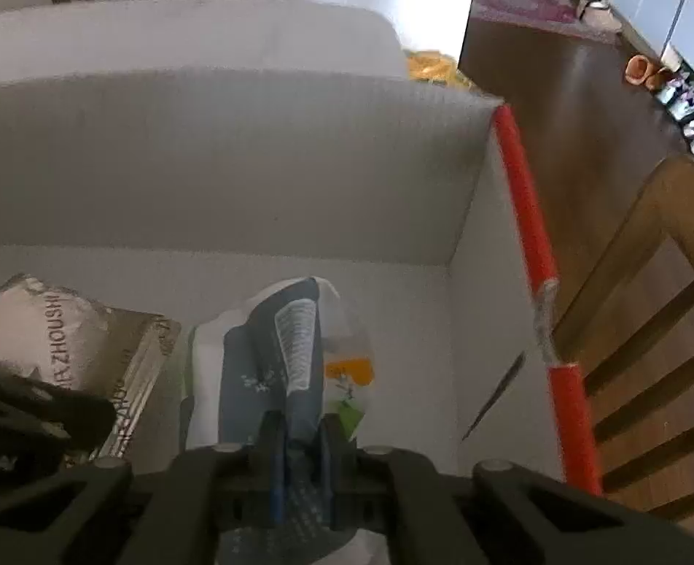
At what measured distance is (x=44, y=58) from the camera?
408mm

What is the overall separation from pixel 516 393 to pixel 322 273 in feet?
0.45

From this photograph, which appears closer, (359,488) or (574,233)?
(359,488)

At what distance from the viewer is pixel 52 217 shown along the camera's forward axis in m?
0.26

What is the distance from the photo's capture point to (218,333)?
0.18 metres

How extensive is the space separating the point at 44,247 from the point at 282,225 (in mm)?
141

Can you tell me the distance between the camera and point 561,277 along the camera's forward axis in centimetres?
130.5

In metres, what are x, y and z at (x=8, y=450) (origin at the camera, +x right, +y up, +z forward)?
(-0.074, -0.037, 0.099)

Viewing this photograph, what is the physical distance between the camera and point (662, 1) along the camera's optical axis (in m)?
1.89

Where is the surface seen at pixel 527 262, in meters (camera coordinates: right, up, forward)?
(0.058, 0.007, 0.167)

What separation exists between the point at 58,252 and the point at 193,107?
12.9 cm

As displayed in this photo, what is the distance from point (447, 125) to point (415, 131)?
14 millimetres

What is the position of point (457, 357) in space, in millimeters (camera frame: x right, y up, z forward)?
(52, -35, 251)

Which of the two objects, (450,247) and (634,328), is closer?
(450,247)

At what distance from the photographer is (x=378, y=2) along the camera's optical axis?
1.15m

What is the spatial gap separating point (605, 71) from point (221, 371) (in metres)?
2.38

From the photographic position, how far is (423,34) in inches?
48.03

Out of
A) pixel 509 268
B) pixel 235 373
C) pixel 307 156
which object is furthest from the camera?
pixel 307 156

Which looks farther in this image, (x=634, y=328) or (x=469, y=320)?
(x=634, y=328)

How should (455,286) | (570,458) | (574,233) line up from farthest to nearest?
(574,233) > (455,286) > (570,458)

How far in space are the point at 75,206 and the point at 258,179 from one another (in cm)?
10.0

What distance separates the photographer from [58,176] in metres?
0.24

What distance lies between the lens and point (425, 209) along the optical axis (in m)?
0.26
